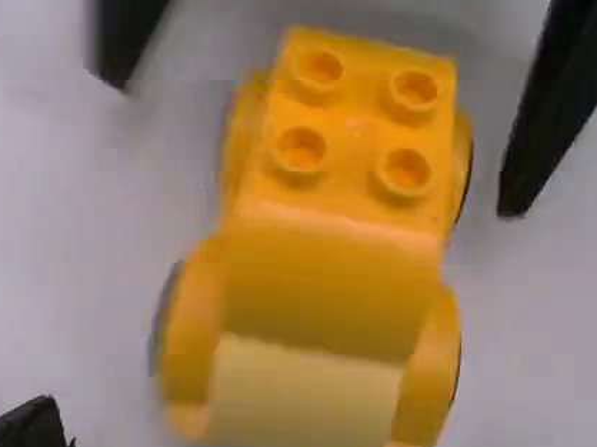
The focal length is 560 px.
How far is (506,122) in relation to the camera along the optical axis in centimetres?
17.7

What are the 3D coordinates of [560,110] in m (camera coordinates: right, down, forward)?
(0.055, -0.024, 0.114)

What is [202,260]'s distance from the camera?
0.111 meters

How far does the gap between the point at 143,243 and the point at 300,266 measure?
71 millimetres

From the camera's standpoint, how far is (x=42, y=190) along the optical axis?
0.157 m

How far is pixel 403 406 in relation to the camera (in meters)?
0.105

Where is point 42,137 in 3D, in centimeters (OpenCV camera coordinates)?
(-7.3, -2.5, 16.5)

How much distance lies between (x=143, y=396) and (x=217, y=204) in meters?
0.054

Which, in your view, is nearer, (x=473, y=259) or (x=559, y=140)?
(x=559, y=140)

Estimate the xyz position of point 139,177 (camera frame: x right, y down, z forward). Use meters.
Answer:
(-0.045, -0.013, 0.161)

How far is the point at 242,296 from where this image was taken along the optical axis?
0.321 feet

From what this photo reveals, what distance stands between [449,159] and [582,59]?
0.125 ft

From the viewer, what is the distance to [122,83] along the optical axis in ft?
0.452

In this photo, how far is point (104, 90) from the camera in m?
0.173

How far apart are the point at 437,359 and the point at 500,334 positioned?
0.049 m

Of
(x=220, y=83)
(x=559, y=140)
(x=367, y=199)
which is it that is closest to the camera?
(x=367, y=199)

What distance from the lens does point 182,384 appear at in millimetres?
107

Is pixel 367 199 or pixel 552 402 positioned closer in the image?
pixel 367 199

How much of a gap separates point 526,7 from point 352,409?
0.556 feet

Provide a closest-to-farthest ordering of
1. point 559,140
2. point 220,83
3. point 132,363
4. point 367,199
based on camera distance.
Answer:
point 367,199 < point 559,140 < point 132,363 < point 220,83

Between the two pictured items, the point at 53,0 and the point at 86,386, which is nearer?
the point at 86,386

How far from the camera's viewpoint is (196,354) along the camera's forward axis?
0.104 metres
